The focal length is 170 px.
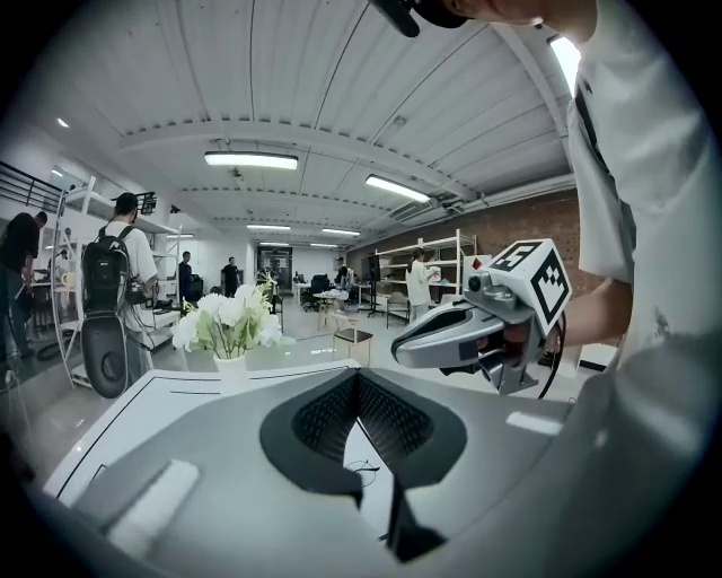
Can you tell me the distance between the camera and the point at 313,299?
5.031m

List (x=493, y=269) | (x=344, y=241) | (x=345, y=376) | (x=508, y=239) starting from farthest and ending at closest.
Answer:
(x=344, y=241)
(x=508, y=239)
(x=493, y=269)
(x=345, y=376)

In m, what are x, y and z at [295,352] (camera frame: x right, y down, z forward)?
(-0.897, 1.042, 2.384)

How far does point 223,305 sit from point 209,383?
430 millimetres

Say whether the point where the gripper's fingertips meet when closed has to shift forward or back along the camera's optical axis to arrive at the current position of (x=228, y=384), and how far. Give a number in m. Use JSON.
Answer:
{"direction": "forward", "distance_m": 0.110}

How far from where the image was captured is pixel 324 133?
167.6 centimetres

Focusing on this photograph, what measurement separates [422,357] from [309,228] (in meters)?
5.274

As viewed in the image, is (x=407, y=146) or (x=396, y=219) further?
(x=396, y=219)

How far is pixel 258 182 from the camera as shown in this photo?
9.080ft

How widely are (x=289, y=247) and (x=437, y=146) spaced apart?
450.4 cm

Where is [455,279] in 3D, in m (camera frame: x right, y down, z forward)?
(2.211, -0.104, 3.388)

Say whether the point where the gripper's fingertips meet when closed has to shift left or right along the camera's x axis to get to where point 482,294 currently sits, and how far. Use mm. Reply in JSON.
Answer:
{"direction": "right", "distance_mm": 130}

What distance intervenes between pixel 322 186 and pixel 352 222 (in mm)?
1910

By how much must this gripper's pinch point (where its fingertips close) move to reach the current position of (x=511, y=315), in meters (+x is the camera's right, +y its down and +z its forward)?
(0.126, -0.027, 0.002)

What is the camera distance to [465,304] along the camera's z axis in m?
0.181

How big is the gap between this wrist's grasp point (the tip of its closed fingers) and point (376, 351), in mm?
2667

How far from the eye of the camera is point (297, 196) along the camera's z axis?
11.331 ft

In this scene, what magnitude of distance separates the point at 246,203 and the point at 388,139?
3.535 m

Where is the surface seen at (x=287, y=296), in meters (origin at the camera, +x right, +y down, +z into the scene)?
(-2.078, 0.379, 5.025)

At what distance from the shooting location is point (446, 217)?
368.6 centimetres

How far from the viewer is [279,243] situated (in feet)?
15.748

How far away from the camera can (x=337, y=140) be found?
1.756m

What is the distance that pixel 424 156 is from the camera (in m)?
2.092

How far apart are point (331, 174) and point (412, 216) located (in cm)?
226.4

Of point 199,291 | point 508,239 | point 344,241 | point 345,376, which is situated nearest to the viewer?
point 345,376

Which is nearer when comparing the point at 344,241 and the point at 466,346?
the point at 466,346

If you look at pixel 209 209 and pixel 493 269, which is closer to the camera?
pixel 493 269
